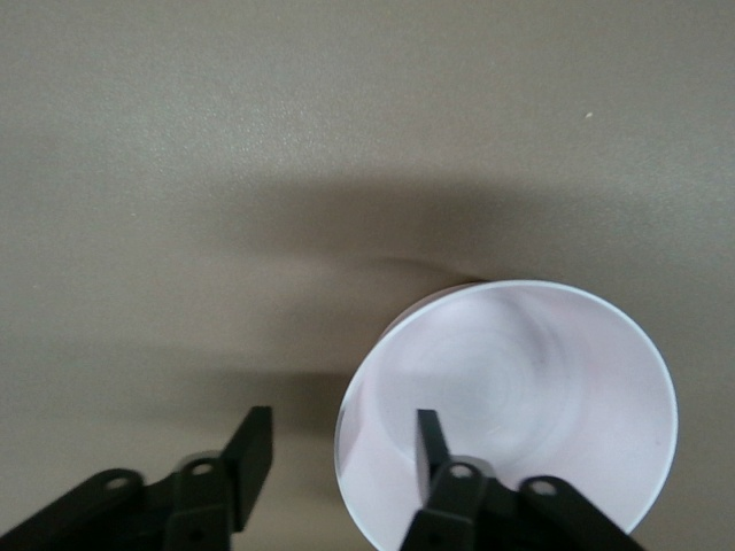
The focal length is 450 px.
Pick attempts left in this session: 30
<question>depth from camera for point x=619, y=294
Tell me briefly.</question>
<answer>It's roughly 19.3 centimeters from the lens.</answer>
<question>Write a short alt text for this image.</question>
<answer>Black gripper fingers at a pale round container</answer>
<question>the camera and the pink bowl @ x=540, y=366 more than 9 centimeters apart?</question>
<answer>yes</answer>
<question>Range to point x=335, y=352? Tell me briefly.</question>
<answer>Depth: 19.3 centimeters.</answer>
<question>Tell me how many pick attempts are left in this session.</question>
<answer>30 pick attempts</answer>
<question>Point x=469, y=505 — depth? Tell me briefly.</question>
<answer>Somewhere near 10.3 centimeters.</answer>
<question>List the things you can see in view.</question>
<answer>A pale round container, two black gripper fingers and a plain grey-beige surface are in view.</answer>
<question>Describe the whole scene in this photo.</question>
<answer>A pale, round, open container sits on a plain grey-beige surface, seen from above. Two black gripper fingers reach in from the bottom edge, one of them overlapping the container. Soft shadows fall across the surface.</answer>
